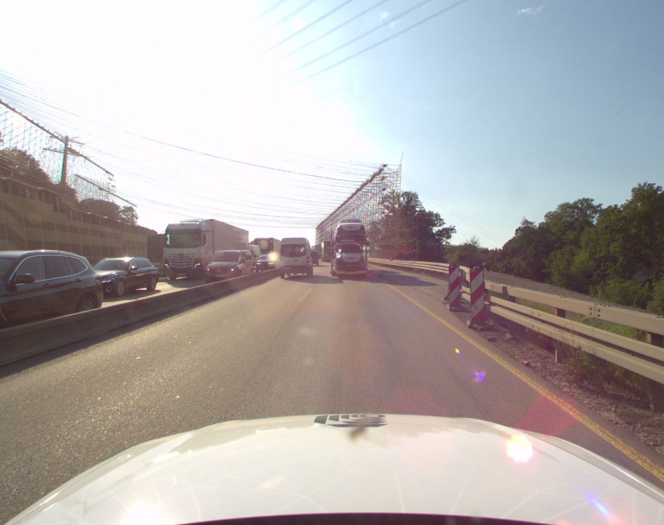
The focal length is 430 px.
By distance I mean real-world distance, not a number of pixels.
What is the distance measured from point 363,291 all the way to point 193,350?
11.0 metres

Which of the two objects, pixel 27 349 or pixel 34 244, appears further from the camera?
pixel 34 244

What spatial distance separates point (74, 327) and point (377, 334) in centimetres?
551

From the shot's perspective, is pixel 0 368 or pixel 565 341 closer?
pixel 565 341

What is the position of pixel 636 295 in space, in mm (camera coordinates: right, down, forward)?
(41758, 4414, 58181)

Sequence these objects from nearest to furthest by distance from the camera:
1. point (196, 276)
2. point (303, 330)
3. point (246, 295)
point (303, 330) → point (246, 295) → point (196, 276)

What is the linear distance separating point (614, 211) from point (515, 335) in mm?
78755

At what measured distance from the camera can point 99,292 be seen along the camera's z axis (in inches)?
405

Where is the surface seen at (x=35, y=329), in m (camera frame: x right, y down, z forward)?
(-4.55, 1.01, 6.85)

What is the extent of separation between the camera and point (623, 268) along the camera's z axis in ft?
225

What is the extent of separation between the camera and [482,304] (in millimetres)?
8974

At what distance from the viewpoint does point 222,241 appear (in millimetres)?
32381

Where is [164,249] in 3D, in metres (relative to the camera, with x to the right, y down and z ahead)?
(-10.39, -0.80, 27.45)

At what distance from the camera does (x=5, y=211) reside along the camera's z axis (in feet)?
235

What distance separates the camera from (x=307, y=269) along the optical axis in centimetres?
2715

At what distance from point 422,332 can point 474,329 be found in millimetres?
1125

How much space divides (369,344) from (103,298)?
672 centimetres

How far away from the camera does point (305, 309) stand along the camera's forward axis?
40.1 ft

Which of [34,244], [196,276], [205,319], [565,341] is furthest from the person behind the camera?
[34,244]

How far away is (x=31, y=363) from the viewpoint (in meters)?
6.54

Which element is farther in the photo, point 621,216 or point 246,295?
point 621,216

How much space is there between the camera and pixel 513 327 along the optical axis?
29.0 feet

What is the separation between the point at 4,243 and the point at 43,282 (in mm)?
77728
